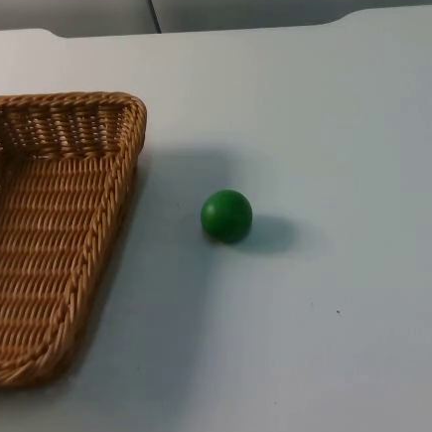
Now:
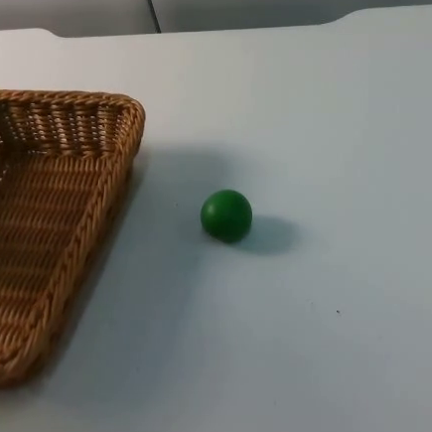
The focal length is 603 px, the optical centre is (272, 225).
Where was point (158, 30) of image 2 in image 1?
[158, 30]
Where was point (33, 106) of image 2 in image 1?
[32, 111]
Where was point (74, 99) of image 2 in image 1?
[74, 100]
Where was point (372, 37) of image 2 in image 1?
[371, 39]
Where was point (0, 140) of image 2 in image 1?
[0, 147]
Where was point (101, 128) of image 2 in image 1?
[102, 128]
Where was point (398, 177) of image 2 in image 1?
[397, 180]
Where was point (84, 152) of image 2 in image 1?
[86, 153]
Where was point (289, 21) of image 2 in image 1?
[288, 23]
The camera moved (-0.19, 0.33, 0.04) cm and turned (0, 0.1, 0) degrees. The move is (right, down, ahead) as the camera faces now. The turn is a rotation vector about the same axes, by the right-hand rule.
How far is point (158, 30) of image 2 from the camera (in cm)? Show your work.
In image 1: (158, 30)
Lens distortion: small
With the camera's turn undone = (158, 30) rotated by (0, -0.1, 0) degrees = (157, 30)
Parallax in x = 157 - 158 = -1 px, too small to triangulate
Depth ≈ 84.3 cm
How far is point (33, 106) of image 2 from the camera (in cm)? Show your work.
In image 1: (32, 111)
Lens distortion: small
With the camera's turn undone = (32, 111) rotated by (0, -0.1, 0) degrees = (31, 111)
Parallax in y = 111 - 106 = 5 px, too small to triangulate
Depth ≈ 59.7 cm
